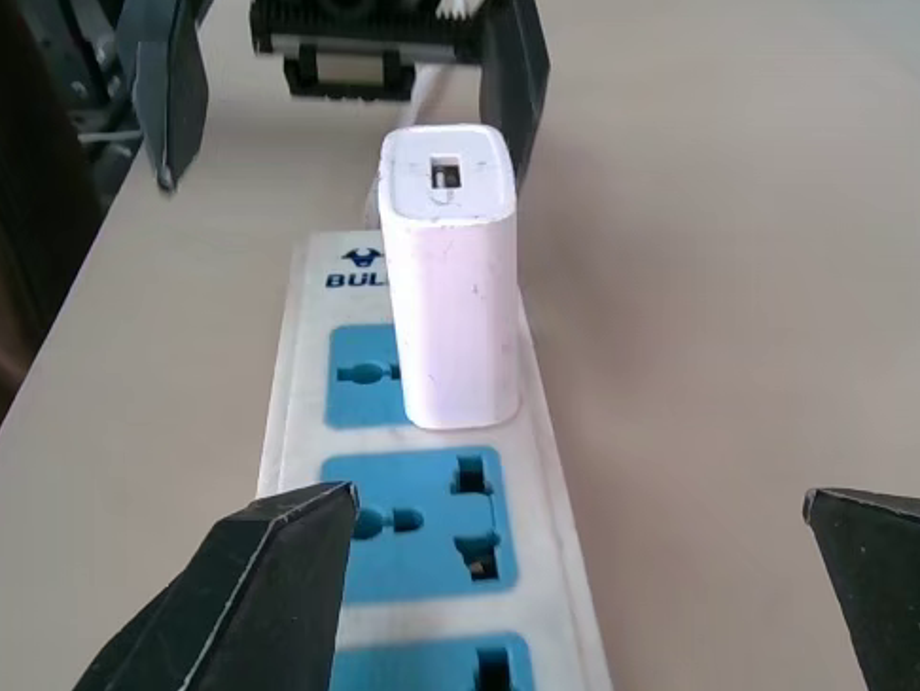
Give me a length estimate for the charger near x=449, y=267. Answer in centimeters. About 5.7 cm
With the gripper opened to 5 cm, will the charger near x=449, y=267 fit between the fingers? Yes
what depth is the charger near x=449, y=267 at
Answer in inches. About 4.9 in
